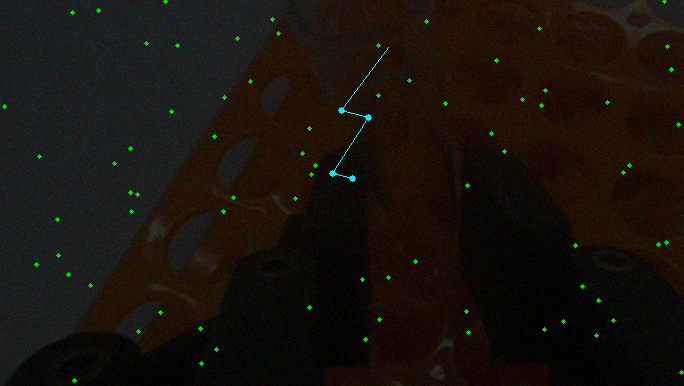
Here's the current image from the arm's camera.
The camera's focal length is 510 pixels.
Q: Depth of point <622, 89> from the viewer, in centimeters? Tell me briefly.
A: Estimated at 12.5 centimeters.
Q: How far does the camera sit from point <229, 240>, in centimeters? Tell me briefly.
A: About 11.7 centimeters from the camera.
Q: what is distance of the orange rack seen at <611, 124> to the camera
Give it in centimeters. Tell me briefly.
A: Roughly 12.0 centimeters from the viewpoint.
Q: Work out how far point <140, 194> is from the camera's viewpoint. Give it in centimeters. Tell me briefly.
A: 18.3 centimeters, roughly.
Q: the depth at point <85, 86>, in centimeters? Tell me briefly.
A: About 21.0 centimeters.
